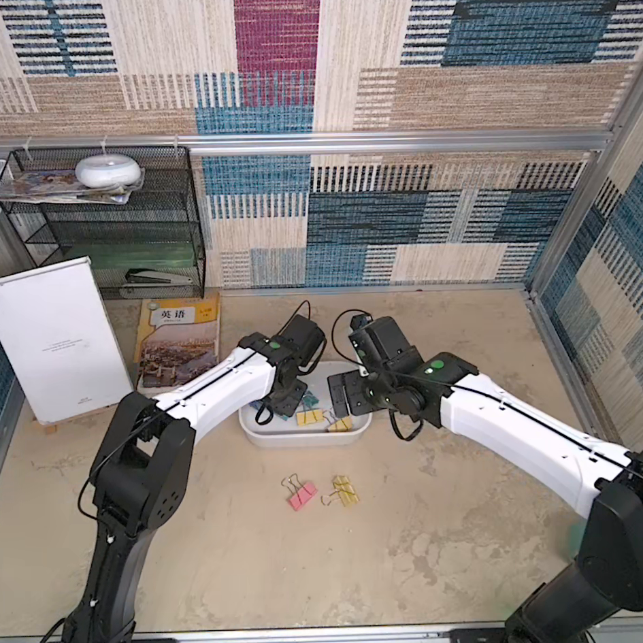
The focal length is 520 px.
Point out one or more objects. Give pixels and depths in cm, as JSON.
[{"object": "magazine on shelf", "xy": [63, 186], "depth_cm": 91.7}, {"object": "black stapler", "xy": [139, 274], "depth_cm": 112.4}, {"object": "black mesh shelf rack", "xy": [147, 246], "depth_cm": 111.5}, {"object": "white round device", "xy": [109, 171], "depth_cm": 87.7}]
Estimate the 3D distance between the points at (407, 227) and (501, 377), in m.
0.380
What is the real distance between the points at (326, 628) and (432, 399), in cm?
43.4
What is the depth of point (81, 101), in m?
0.903
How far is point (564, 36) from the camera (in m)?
0.838
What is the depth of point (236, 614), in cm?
79.4
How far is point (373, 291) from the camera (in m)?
1.273
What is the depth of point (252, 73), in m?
0.872
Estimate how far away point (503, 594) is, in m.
0.814
